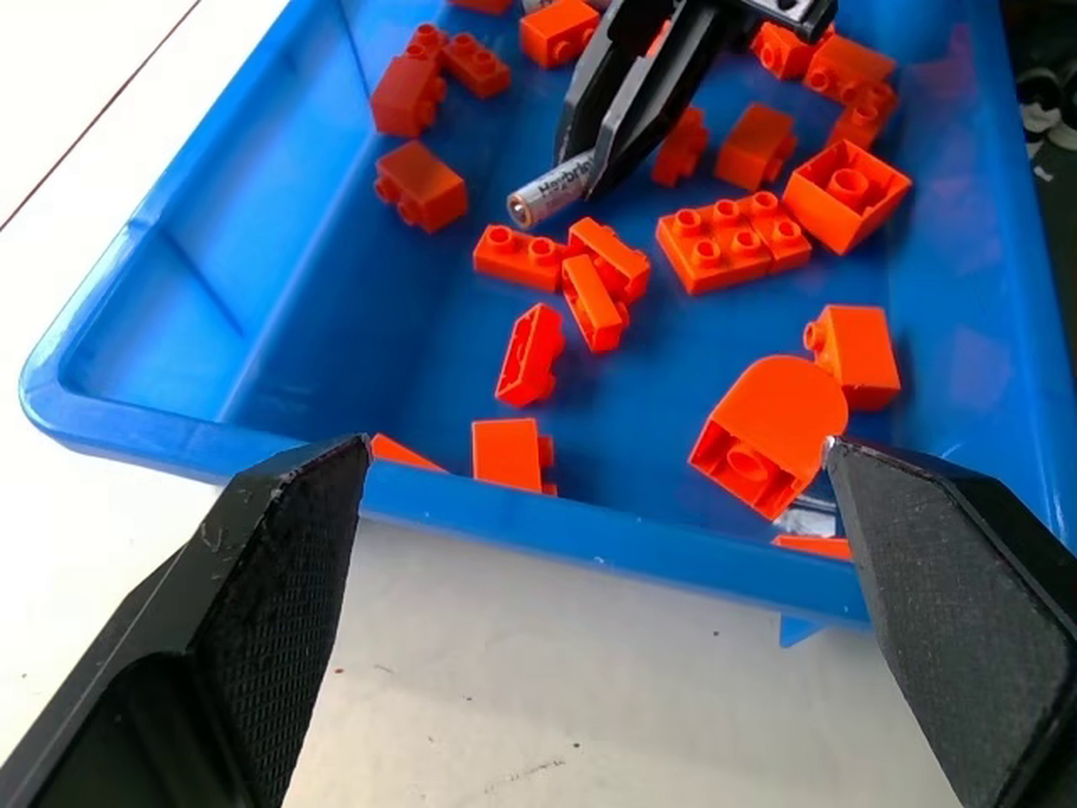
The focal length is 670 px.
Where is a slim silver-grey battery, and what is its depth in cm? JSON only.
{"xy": [547, 194], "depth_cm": 22.8}
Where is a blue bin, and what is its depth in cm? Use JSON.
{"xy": [263, 312], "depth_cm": 21.2}
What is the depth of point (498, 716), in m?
0.168
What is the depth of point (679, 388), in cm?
20.6
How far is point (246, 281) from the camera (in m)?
0.202
